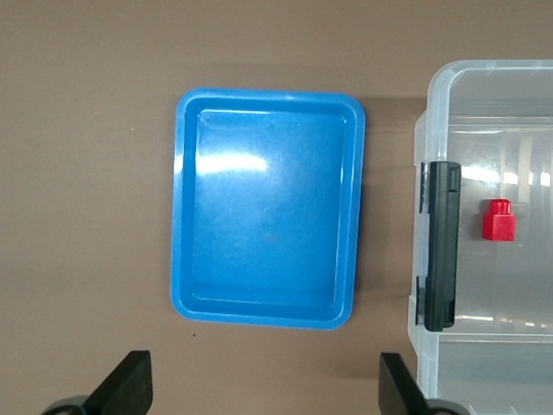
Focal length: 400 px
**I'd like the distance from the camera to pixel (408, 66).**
56.6 centimeters or so.

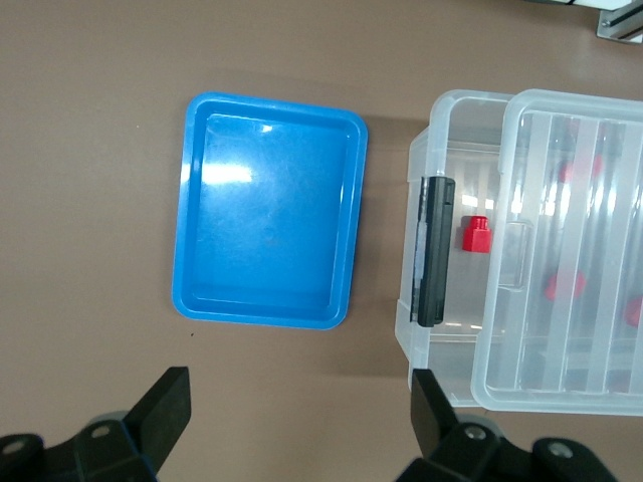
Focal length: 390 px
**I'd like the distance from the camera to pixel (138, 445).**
11.2 centimeters or so.

